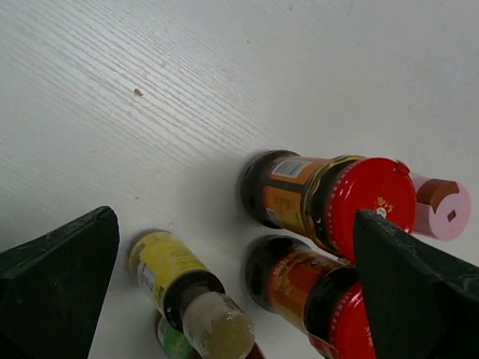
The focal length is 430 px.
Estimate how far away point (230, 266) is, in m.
0.360
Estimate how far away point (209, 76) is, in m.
0.338
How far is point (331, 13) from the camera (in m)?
0.383
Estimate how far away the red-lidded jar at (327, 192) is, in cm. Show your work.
Actual size: about 5.7 cm
Edges: (324, 250), (330, 158)
Apparent size = sqrt((330 - 324)^2 + (250 - 158)^2) = 92 px
Distance from the camera = focal length * actual size / apparent size = 430 * 5.7 / 92 = 26.6 cm
